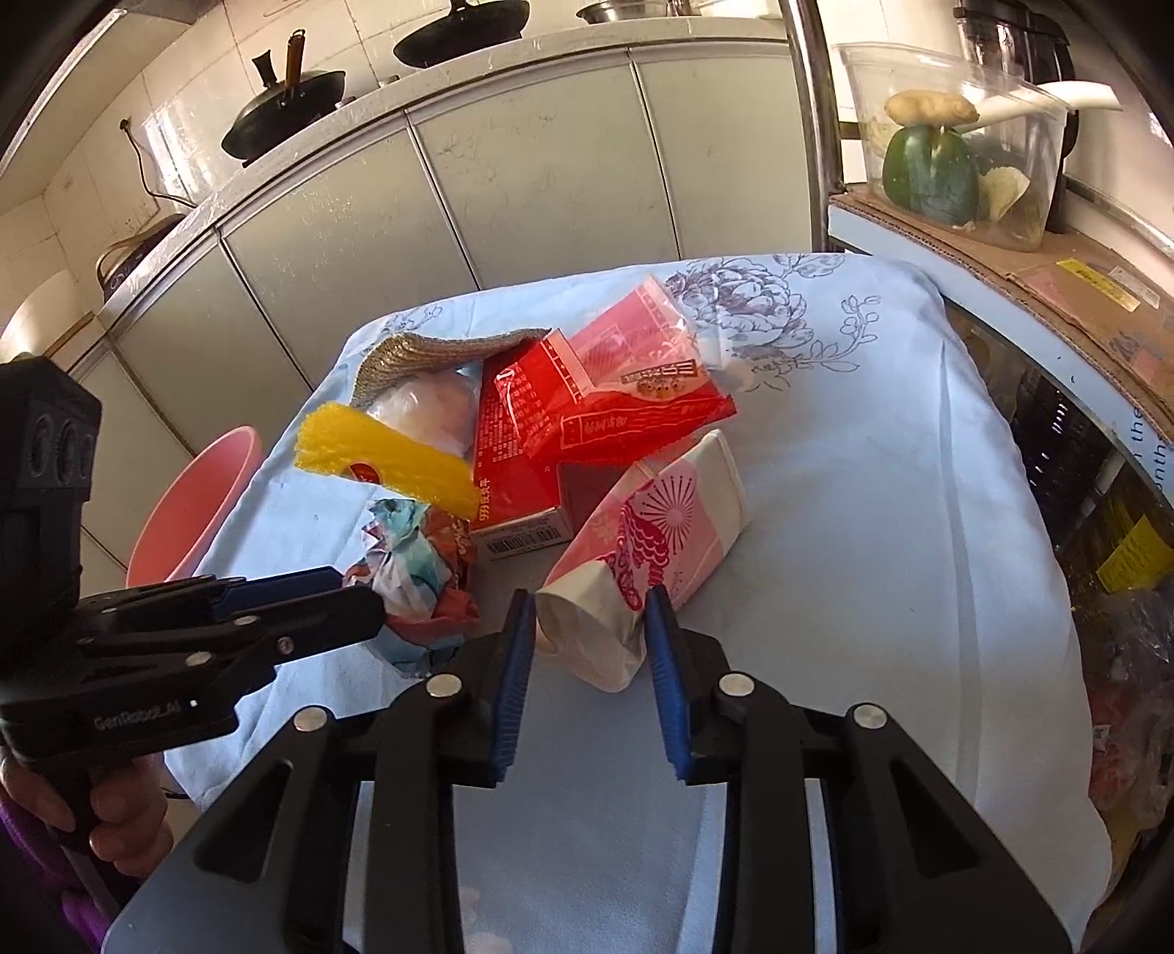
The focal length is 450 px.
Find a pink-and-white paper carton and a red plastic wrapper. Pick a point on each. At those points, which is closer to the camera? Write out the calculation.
Pink-and-white paper carton: at (670, 521), depth ≈ 14.2 cm
Red plastic wrapper: at (613, 392), depth ≈ 16.5 cm
Comparison: 14.2 < 16.5
Closer: pink-and-white paper carton
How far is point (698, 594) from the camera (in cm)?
16.0
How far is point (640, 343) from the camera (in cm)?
18.7
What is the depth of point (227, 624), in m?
0.09
